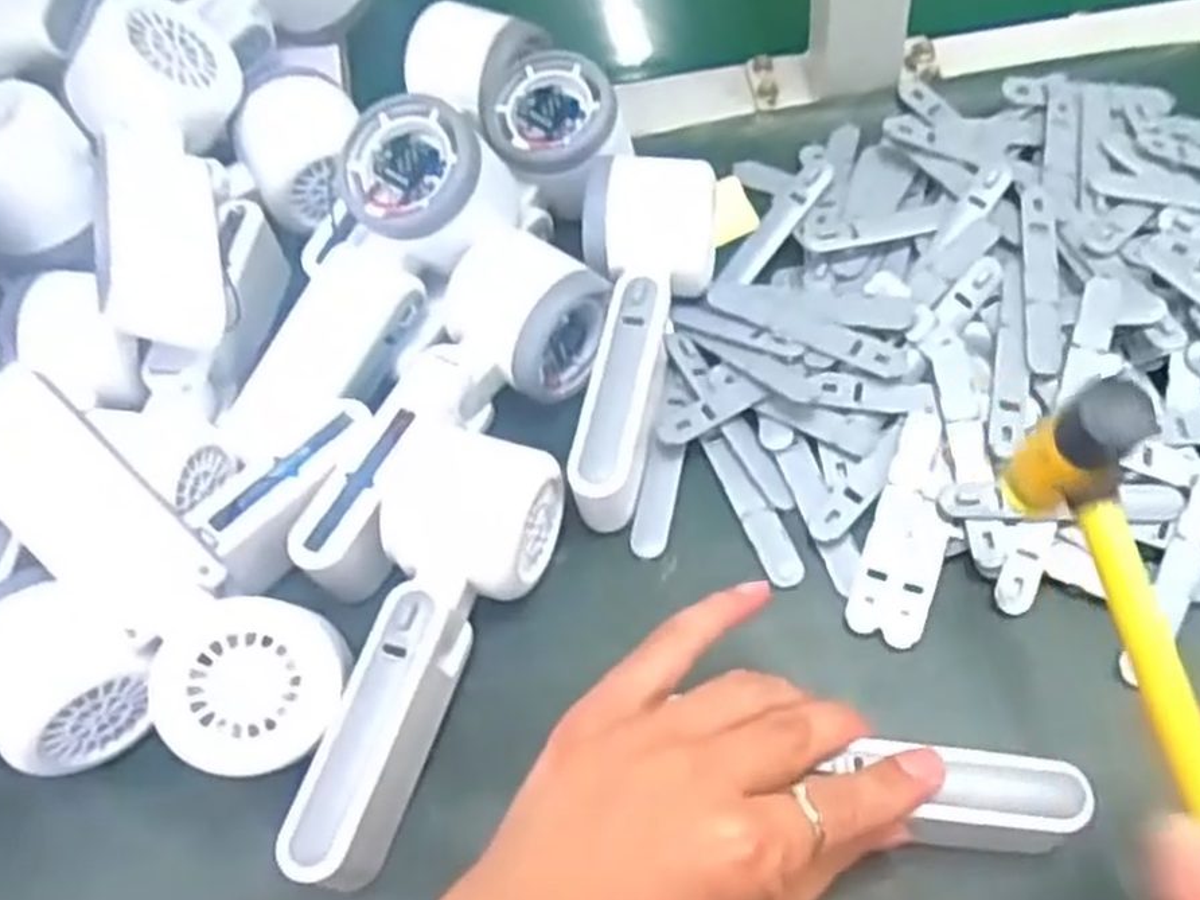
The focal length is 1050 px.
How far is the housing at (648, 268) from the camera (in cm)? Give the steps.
Endpoints: (651, 156), (622, 529)
Physical size ~ 15.6 cm
Size in the image = sqrt((651 - 622)**2 + (529 - 156)**2) = 374 px
Distance = focal length * physical size / size in the image = 1050 * 15.6 / 374 = 43.8 cm
